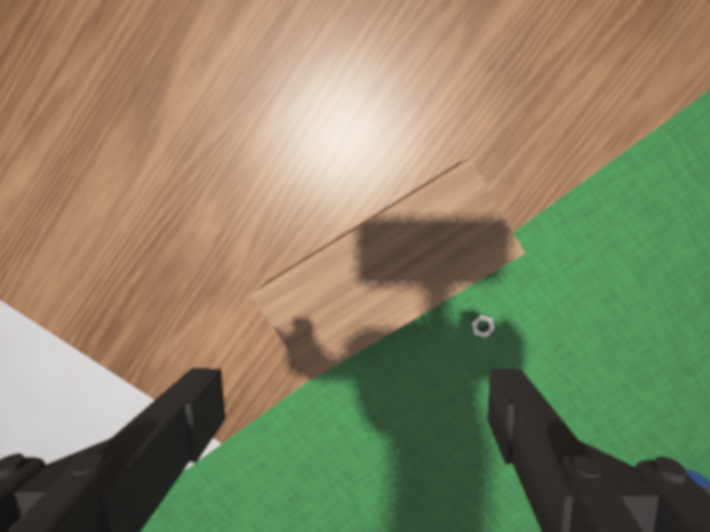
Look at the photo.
What would it take, sideways and vertically, for the arm to point at the block?
0.010m to the right; 0.014m up
What would it take, sideways and vertically, for the arm to point at the point at (x=63, y=240)?
0.191m to the left; 0.024m up
What would it take, sideways and vertically, for the arm to point at the point at (x=590, y=177)?
0.132m to the right; 0.063m up
How far from the tips of my gripper is the nut?
0.144m
Which way is the point at (x=564, y=347), left or right of the gripper jaws?
Right
What distance along the pointing axis separates the jaws from the block?
0.093m
